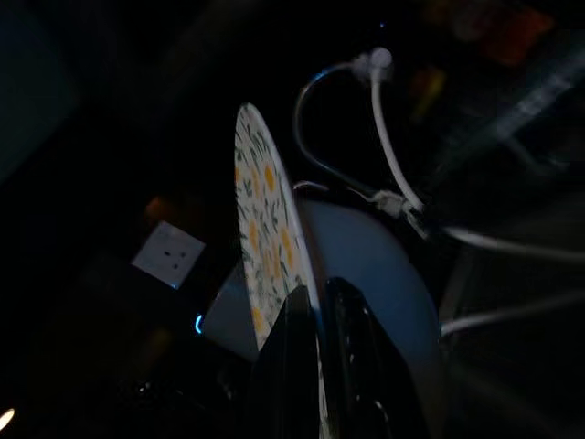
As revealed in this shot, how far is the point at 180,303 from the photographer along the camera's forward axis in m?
0.541

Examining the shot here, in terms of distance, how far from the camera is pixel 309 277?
10.2cm

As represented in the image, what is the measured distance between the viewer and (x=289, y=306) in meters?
0.091

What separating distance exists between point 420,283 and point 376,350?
7.9cm

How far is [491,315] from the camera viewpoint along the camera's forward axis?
42.5 cm

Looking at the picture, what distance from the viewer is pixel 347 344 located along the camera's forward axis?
0.078 meters

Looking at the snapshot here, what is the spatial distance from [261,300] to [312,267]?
155 millimetres

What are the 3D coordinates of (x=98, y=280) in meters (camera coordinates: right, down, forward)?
(-0.293, 0.090, 0.547)

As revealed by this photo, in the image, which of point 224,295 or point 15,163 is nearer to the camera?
point 224,295

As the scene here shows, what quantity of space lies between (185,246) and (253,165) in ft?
1.314

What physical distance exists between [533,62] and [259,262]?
2.006 ft

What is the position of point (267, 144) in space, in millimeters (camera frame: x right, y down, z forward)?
(-12, -32, 159)

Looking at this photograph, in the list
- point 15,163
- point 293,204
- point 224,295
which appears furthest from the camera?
point 15,163

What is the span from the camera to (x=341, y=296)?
0.092 metres

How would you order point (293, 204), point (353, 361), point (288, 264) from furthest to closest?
1. point (288, 264)
2. point (293, 204)
3. point (353, 361)

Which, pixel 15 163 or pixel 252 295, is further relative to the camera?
pixel 15 163

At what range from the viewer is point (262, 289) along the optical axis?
0.247 m

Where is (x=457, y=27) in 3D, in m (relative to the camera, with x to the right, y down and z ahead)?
(0.271, -0.320, 0.614)

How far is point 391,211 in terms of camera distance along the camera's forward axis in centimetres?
53.4

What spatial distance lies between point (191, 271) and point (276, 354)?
0.507 m

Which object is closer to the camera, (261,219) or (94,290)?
(261,219)

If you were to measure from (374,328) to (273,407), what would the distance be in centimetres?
2.8

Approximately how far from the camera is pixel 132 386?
50.2 cm
